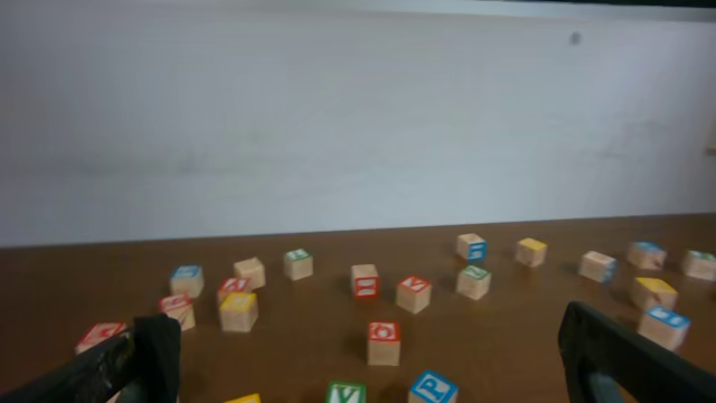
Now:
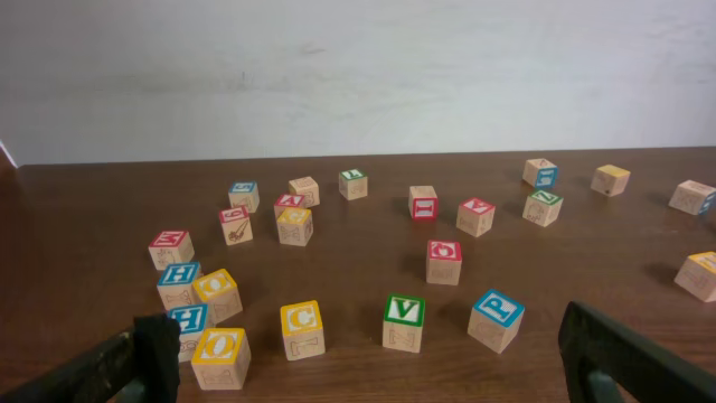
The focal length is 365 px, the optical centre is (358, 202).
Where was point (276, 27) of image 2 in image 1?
[225, 117]
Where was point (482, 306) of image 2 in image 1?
[418, 388]
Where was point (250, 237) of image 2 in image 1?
[192, 325]
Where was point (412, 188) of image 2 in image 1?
[354, 268]
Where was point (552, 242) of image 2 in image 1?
[483, 315]
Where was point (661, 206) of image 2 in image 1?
[574, 275]
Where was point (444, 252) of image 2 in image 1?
[384, 333]
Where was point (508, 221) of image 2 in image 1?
[444, 295]
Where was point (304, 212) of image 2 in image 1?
[249, 296]
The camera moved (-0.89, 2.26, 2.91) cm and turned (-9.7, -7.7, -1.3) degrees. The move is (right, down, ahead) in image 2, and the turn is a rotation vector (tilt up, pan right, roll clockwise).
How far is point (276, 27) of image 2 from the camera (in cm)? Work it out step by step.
Match in image 1: (225, 117)
Lens distortion: small
Without the rotation = (225, 117) rotated by (9.7, 7.7, 1.3) degrees = (275, 51)
Disparity in y = 51 − 27 = 24 px
Pixels from centre = 51 − 202 = -151 px
Depth = (focal length × move down − pixels from centre × move ahead) / disparity = (365 × 2.26 − (-151) × 2.91) / 24 = (824.9 − (-439.41)) / 24 = 1264.31 / 24 = 52.7 cm
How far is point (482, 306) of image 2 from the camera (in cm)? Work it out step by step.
Match in image 1: (418, 388)
Lens distortion: small
Without the rotation = (418, 388) rotated by (9.7, 7.7, 1.3) degrees = (460, 322)
Disparity in x = 460 − 482 = -22 px
Pixels from centre = 460 − 358 = 102 px
Depth = (focal length × move right − pixels from centre × move ahead) / disparity = (365 × (-0.89) − 102 × 2.91) / (-22) = (-324.85 − 296.82) / (-22) = -621.67 / (-22) = 28.3 cm
